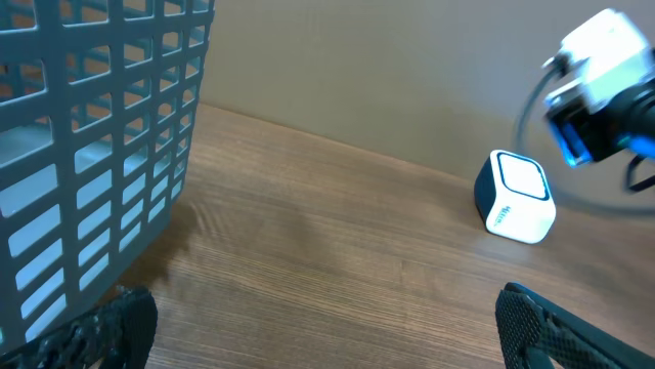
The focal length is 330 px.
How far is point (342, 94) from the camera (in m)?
0.58
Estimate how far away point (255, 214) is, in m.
0.39
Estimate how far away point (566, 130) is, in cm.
35.6
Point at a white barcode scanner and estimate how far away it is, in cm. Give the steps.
Pixel: (515, 204)
Edges: (475, 183), (555, 210)
Size in pixels = √((555 − 475)² + (210 − 183)²) = 84 px
Physical size ≈ 11.9 cm
Distance from the camera = focal length × physical size / size in pixels = 330 × 11.9 / 84 = 46.8 cm
